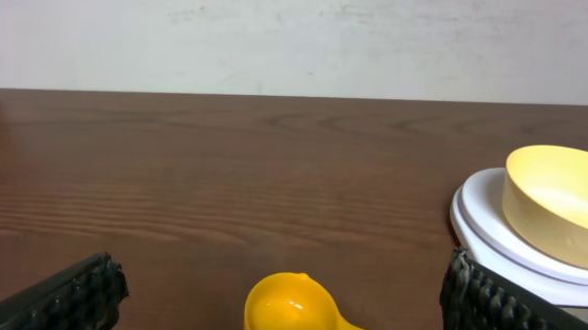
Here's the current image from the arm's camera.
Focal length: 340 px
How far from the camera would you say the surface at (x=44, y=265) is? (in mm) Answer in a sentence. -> The surface at (x=44, y=265) appears at a camera distance of 287 millimeters.
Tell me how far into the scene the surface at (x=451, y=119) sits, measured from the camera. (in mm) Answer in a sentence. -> The distance from the camera to the surface at (x=451, y=119) is 551 millimeters.
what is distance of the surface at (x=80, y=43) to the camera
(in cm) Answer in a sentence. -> Relative to the camera, the surface at (x=80, y=43) sits at a depth of 55.7 centimeters.
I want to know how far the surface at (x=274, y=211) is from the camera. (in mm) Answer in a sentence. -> The surface at (x=274, y=211) has a depth from the camera of 356 millimeters.
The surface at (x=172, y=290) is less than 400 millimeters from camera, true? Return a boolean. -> True
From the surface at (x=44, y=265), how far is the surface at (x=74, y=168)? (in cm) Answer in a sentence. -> The actual distance between the surface at (x=44, y=265) and the surface at (x=74, y=168) is close to 15.4 centimeters.
